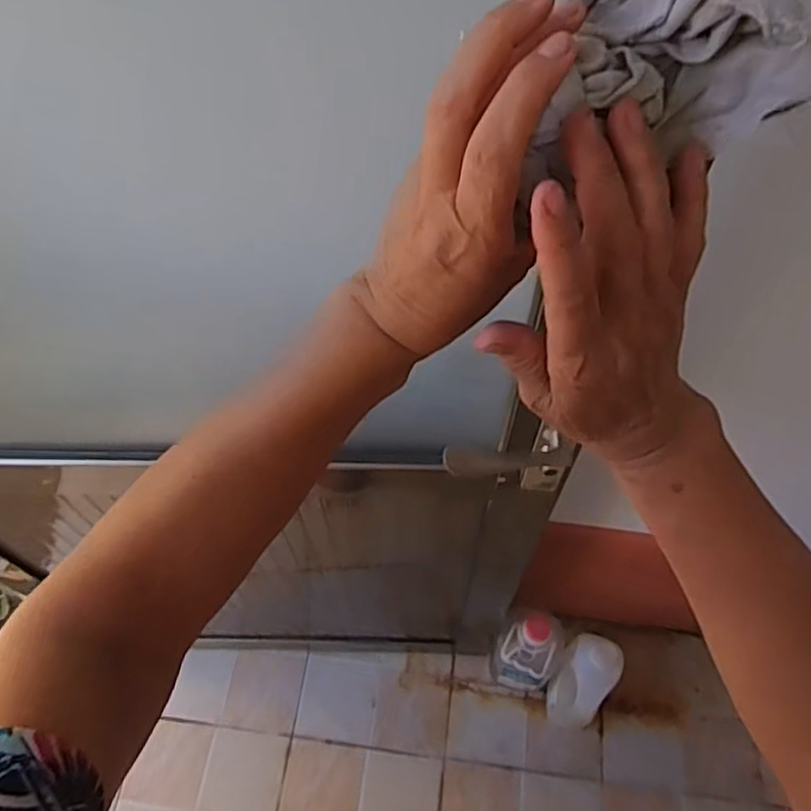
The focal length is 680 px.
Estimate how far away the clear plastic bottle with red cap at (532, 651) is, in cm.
130.0
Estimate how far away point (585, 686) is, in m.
1.218
